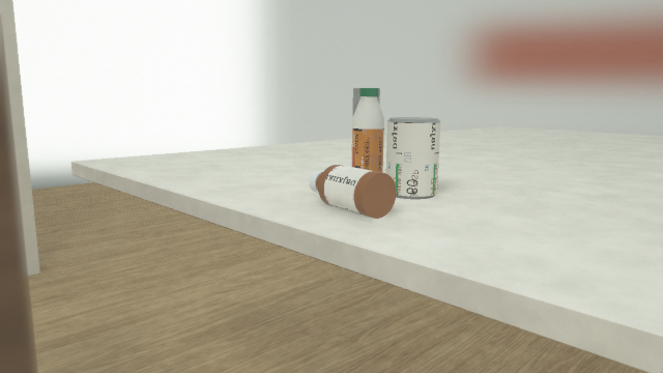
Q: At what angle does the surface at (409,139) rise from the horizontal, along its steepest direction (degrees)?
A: 90 deg
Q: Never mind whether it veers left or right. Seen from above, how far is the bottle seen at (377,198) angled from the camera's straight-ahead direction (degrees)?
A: 38 deg
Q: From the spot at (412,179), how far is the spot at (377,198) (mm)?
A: 124 millimetres
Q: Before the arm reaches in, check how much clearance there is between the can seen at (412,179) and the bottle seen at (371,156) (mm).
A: 34 millimetres
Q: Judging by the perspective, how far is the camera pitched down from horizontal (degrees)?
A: 10 deg
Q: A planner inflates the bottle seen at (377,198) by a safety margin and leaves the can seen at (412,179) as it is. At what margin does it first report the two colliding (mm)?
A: 72 millimetres
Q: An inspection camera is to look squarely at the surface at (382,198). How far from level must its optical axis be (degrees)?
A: 0 deg
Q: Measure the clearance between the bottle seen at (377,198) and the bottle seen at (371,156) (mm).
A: 107 millimetres
